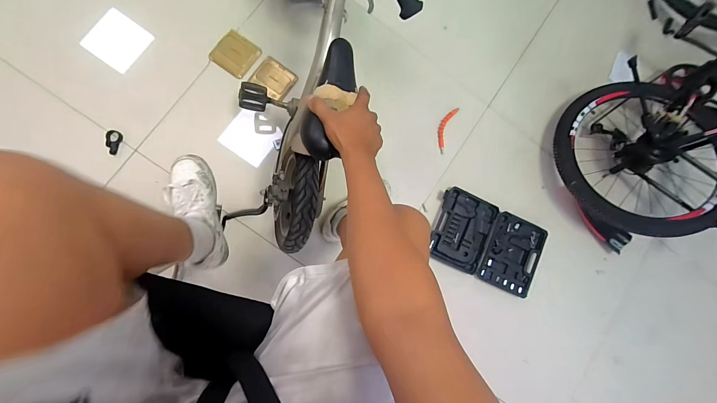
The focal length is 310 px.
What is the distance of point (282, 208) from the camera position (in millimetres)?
875

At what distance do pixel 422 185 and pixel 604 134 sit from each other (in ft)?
2.215

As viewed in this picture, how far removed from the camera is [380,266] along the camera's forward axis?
1.115ft

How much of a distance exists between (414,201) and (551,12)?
2.808ft

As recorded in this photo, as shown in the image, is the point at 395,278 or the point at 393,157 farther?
the point at 393,157

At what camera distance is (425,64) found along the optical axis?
3.214 feet

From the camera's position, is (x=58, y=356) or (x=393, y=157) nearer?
(x=58, y=356)

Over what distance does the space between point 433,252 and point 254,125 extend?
0.736m

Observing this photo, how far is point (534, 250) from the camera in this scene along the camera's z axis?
41.00 inches

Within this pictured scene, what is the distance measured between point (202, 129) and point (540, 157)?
3.727 ft

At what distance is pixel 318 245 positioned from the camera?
88.7 cm

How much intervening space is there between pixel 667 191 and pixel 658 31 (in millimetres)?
616

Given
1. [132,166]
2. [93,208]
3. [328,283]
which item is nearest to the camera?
[93,208]

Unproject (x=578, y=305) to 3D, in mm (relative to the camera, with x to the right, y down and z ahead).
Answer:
(835, 396, 1168)

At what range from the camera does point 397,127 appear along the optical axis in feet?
3.306

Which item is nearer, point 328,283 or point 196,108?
point 328,283

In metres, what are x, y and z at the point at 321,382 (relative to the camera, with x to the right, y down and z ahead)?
(-0.046, 0.222, 0.379)

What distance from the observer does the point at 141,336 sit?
1.095ft

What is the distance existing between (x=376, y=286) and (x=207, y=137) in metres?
0.861

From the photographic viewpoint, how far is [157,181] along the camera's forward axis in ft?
2.934

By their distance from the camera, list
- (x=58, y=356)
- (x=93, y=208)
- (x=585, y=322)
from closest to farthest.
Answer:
(x=58, y=356) < (x=93, y=208) < (x=585, y=322)

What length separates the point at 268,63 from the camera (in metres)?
0.975

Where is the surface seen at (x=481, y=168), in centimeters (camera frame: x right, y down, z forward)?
(50.5, -13.6, 126.5)
